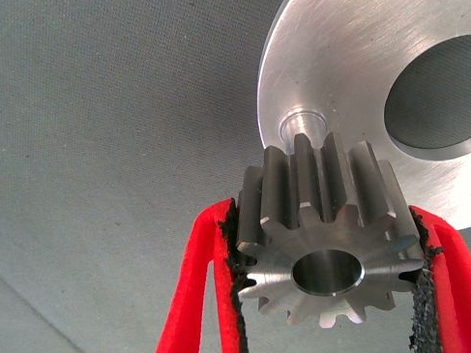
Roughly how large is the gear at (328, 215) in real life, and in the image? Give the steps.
Actual span ≈ 4.6 cm
Edge pixels: (326, 136), (332, 326)
Apparent span = √((332 − 326)² + (326 − 136)²) = 190 px
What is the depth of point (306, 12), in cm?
10.8
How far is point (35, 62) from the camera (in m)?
0.117
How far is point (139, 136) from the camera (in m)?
0.135
